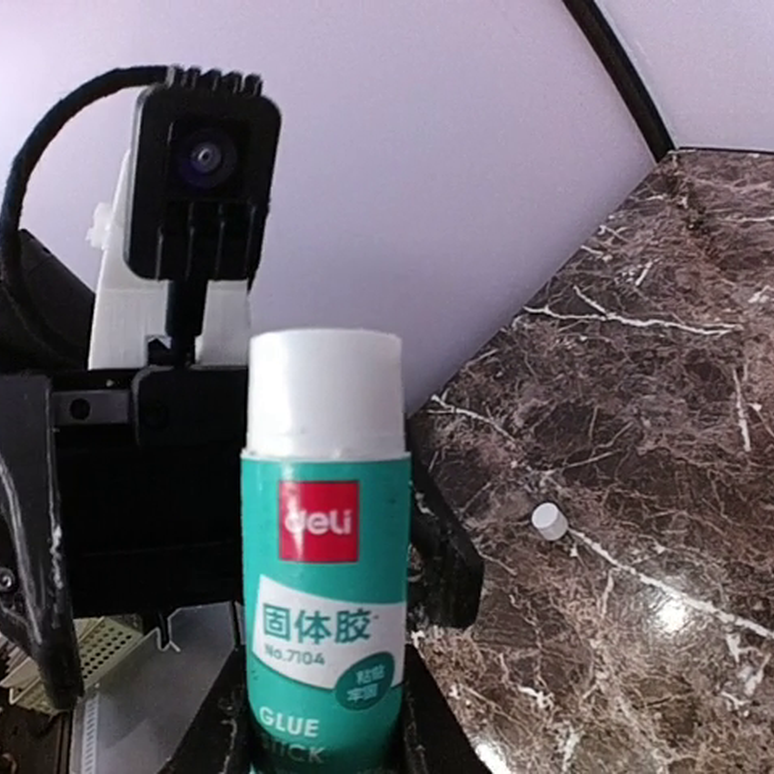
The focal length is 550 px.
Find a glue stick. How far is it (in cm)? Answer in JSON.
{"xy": [324, 549], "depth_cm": 6.5}
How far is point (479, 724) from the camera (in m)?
0.337
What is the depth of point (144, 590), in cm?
14.2
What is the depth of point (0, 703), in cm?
273.4
